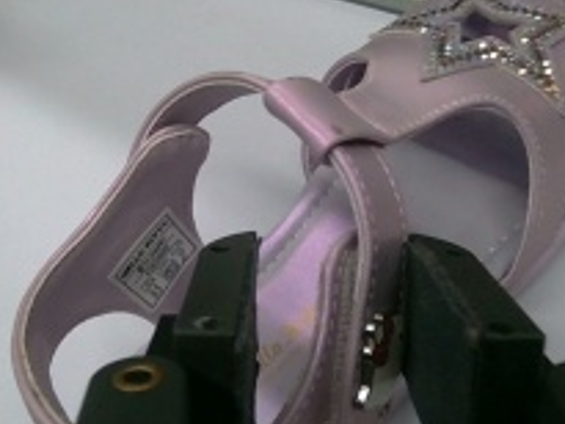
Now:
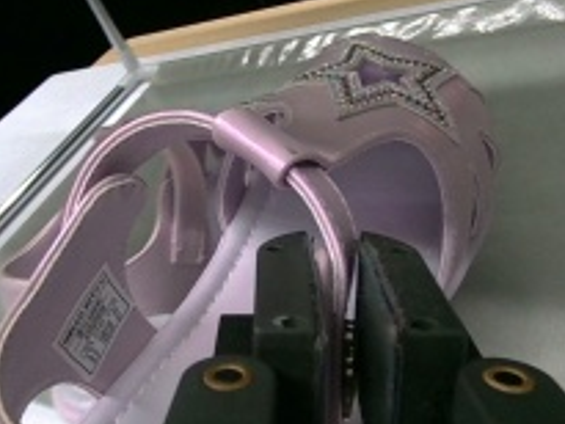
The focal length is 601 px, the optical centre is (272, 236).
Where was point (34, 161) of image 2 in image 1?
out of view
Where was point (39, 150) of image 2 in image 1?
out of view
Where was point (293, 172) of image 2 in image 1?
moved
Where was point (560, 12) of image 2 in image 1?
out of view
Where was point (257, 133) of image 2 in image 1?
moved
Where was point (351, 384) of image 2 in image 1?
on the gripper
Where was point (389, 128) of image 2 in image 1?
moved
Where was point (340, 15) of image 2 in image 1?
out of view
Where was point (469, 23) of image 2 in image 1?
out of view
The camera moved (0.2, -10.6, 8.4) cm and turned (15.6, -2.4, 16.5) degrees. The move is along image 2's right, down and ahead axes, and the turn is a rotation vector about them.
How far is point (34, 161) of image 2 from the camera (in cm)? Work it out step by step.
Match in image 1: out of view, so can't triangulate
Estimated depth: about 43.1 cm
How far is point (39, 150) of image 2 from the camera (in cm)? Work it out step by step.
Match in image 1: out of view, so can't triangulate
Estimated depth: about 43.9 cm
